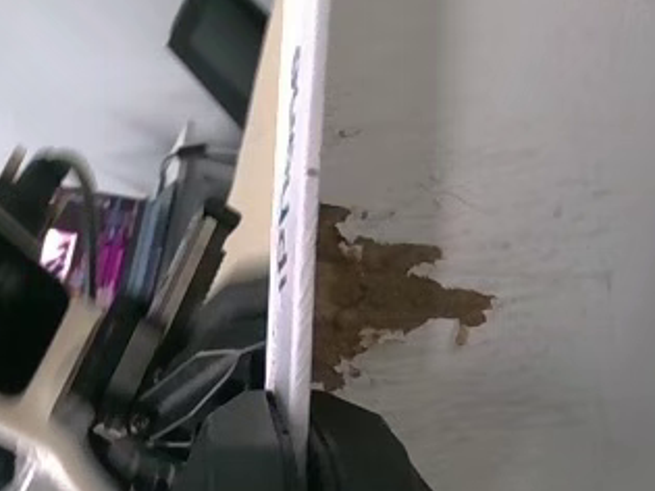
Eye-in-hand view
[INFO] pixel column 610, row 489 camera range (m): 0.13
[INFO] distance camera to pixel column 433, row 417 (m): 0.12
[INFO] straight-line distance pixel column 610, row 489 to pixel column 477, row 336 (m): 0.03
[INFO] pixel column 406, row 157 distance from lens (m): 0.13
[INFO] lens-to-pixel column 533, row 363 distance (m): 0.12
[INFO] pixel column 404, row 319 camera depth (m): 0.12
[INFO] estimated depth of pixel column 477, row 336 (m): 0.12
